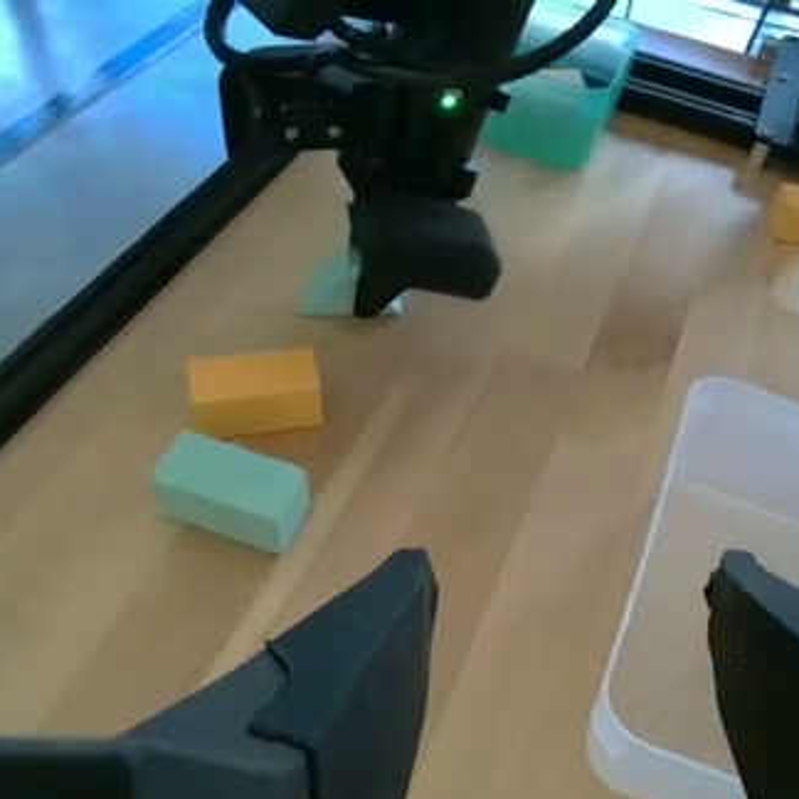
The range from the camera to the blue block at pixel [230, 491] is 35.2 centimetres.
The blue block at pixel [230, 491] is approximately 3.9 centimetres in width.
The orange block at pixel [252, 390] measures 3.8 centimetres across.
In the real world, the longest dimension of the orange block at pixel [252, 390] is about 6.1 centimetres.
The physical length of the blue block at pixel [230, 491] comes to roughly 6.9 centimetres.
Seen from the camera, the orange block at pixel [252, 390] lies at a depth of 39.1 centimetres.
